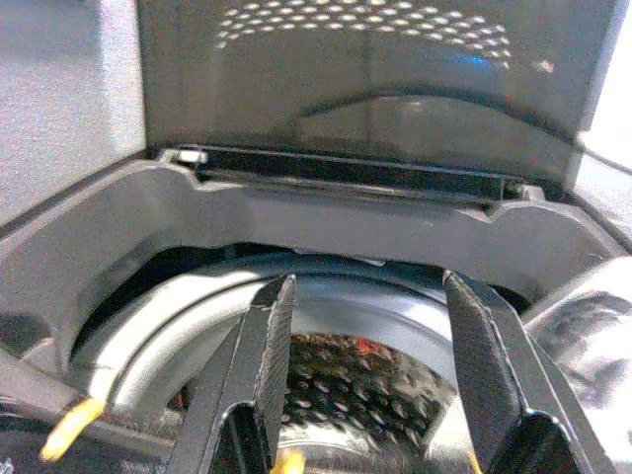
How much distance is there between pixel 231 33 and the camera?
1.223ft

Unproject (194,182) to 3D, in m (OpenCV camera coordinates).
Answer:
(-0.123, -0.051, 0.390)

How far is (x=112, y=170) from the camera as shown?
0.362 m

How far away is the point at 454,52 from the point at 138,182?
308 millimetres

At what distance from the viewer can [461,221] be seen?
0.380 meters

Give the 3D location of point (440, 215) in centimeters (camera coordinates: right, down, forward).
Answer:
(11.5, -1.8, 38.6)

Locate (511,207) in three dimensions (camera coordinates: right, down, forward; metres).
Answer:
(0.170, -0.024, 0.360)

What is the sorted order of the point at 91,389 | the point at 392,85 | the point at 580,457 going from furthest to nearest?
the point at 392,85, the point at 91,389, the point at 580,457

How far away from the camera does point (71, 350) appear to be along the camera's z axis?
0.330 m

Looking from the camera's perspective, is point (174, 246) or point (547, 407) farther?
point (174, 246)

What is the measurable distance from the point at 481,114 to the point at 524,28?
7.6 centimetres

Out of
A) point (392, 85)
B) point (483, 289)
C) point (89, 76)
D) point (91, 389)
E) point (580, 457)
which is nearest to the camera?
point (580, 457)

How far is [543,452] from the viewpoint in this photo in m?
0.066

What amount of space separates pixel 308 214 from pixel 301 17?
7.13 inches

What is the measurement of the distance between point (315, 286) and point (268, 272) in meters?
0.060

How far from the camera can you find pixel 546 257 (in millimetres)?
344

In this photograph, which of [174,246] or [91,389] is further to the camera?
[174,246]

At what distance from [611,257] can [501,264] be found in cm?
10.6

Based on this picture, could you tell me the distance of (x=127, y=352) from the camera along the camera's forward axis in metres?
0.354

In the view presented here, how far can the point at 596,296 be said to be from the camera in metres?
0.251

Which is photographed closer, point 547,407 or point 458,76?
point 547,407

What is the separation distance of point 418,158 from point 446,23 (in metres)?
0.120

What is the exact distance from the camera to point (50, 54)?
17.25 inches
